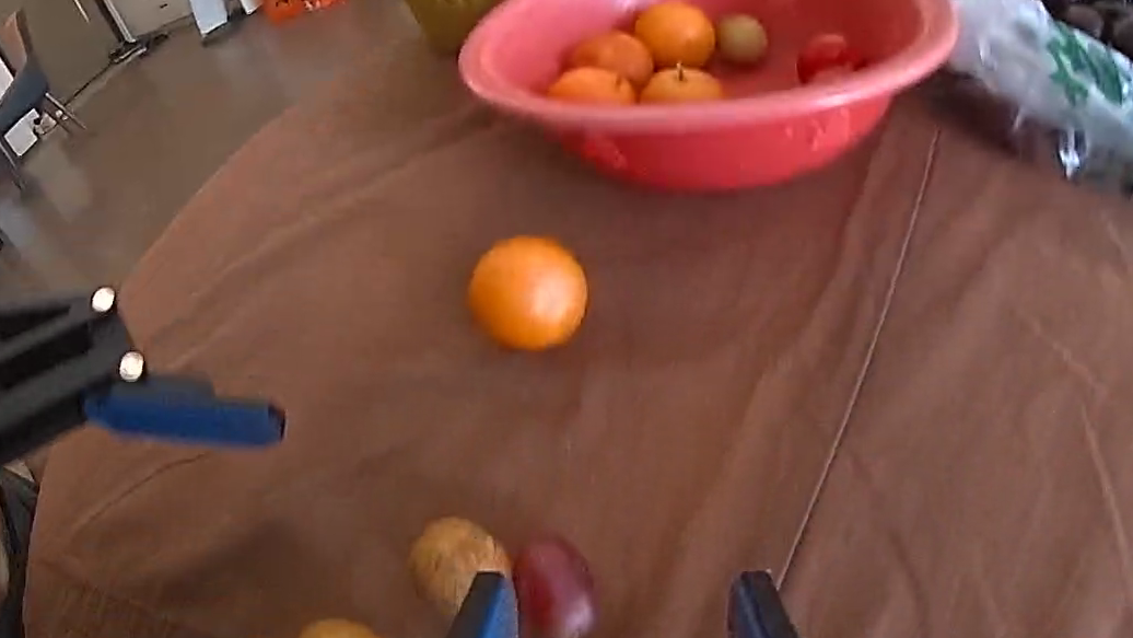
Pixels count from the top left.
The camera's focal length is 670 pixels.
[request] Range to the pink bowl?
A. 55 millimetres B. 115 millimetres C. 240 millimetres
[reply] C
[request] How wide must the gripper open to fit around the orange located at (527, 286)?
A. 19 millimetres B. 70 millimetres C. 10 millimetres D. 37 millimetres
[reply] D
[request] Let me know the depth of the orange located at (527, 286).
A. 190 millimetres B. 93 millimetres C. 46 millimetres D. 22 millimetres
[reply] A
